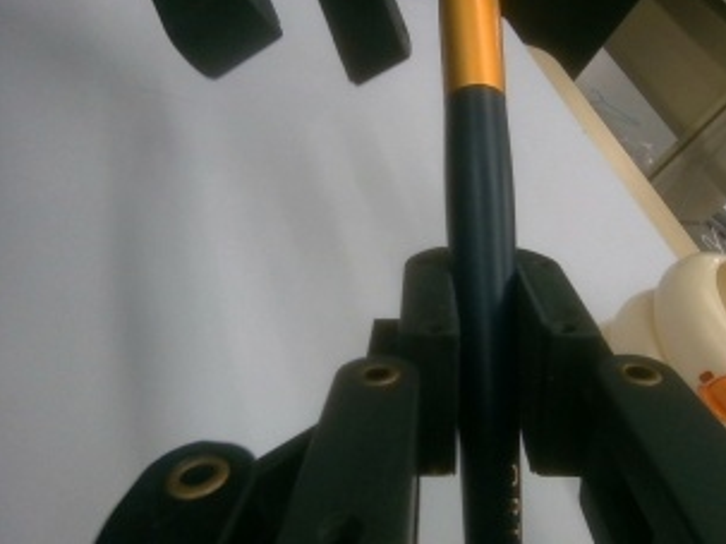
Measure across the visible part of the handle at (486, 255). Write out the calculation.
Physical span ≈ 1.1 cm
Edge pixels: (450, 257), (512, 255)
Span in the image = √((512 - 450)² + (257 - 255)²) = 62 px
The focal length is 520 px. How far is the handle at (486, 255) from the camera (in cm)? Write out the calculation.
Distance from the camera = focal length × physical span / span in the image = 520 × 1.1 / 62 = 9.2 cm
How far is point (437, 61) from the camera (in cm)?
47.5
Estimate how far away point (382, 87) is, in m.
0.401
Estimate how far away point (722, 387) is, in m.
0.211
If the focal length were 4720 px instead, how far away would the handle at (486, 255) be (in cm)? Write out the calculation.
Distance from the camera = focal length × physical span / span in the image = 4720 × 1.1 / 62 = 83.7 cm
